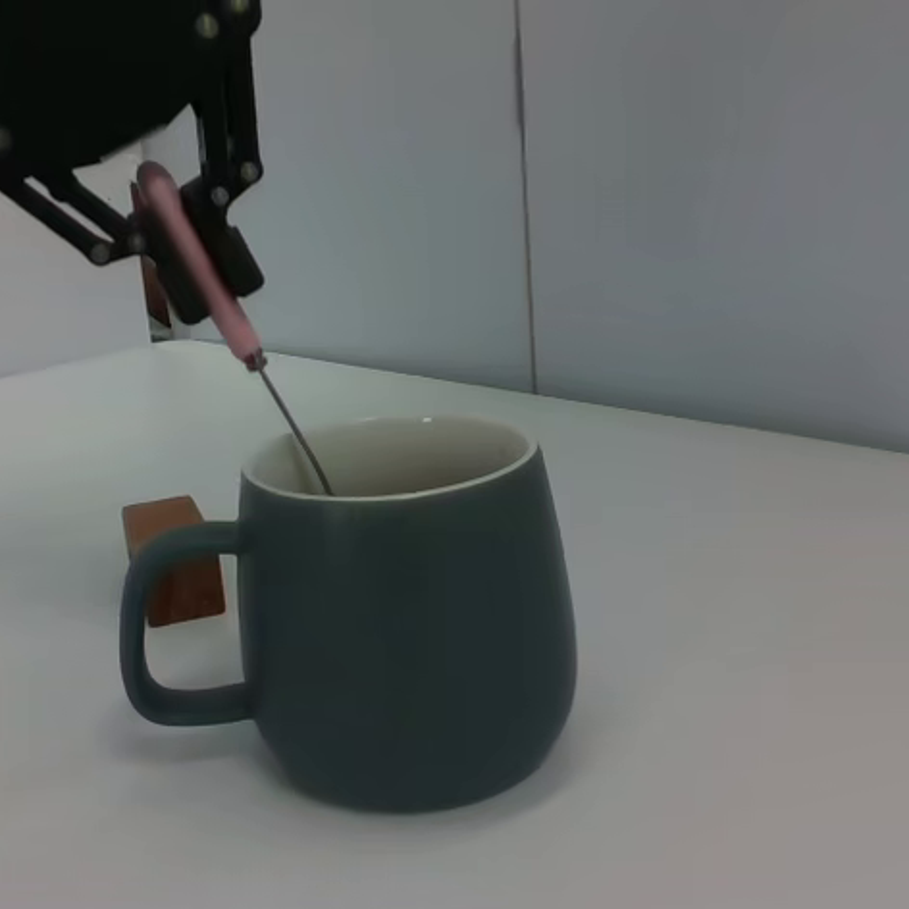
Would you say the cup at (411, 624) is wider than 8 centimetres? True or false?
=> True.
I want to know how far the cup at (411, 624) is from the camera. Report lengths in centimetres. Answer in a sentence.
=> The depth is 28.2 centimetres.
